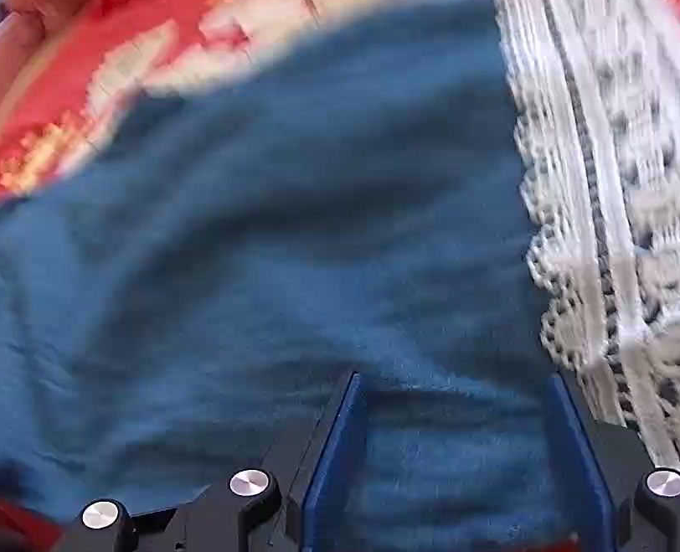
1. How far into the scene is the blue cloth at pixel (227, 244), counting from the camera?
17 centimeters
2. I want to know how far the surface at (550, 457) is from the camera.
10 centimeters
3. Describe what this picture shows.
An open gripper with blue-lined jaws is over a crumpled blue cloth, with white lace on the right and a red and cream patterned surface behind.
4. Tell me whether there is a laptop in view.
No, there isn't.
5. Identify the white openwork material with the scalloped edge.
Lace fabric or trim
